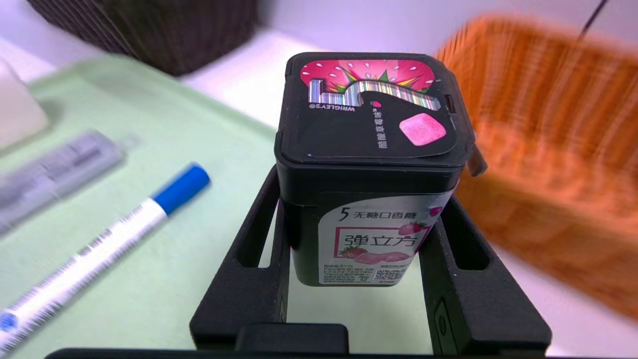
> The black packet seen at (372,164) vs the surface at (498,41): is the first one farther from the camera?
no
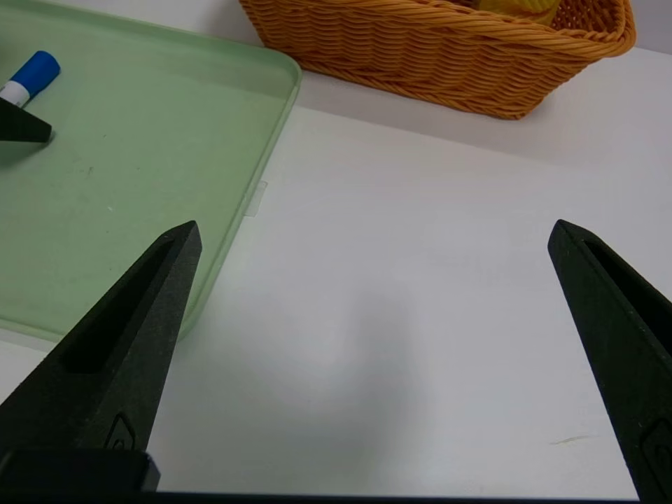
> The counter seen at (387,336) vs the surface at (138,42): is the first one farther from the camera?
no
